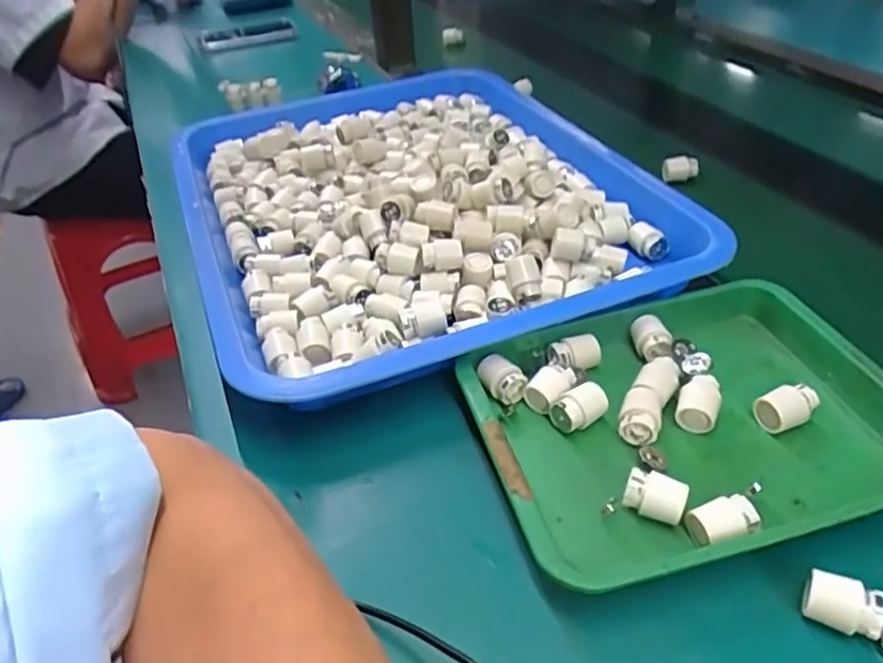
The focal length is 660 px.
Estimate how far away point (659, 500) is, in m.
0.301
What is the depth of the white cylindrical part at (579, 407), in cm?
35.7
